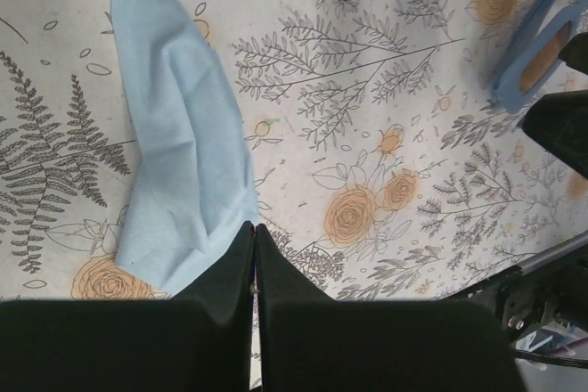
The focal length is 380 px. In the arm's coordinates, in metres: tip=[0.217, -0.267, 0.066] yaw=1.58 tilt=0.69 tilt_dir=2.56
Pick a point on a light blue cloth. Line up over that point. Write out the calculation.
Light blue cloth: pixel (192, 204)
Where the gripper would land: (218, 193)
Gap right in the image ≈ -0.012 m
Gap up in the image ≈ -0.004 m
Image right, in the arm's axes = (cos(yaw), sin(yaw)) = (cos(1.58), sin(1.58)) = (-0.009, 1.000)
Image up, in the arm's axes = (-sin(yaw), cos(yaw)) = (-1.000, -0.009)
Move = gap right · image right + gap up · image up = -0.012 · (-0.009, 1.000) + (-0.004) · (-1.000, -0.009) = (0.004, -0.012) m
Target = tip + move = (0.217, -0.267) + (0.004, -0.012) = (0.221, -0.279) m
Distance to move = √(0.004² + (-0.012)²) = 0.013 m
Lined up already (within 0.02 m)? 0.013 < 0.02, so yes
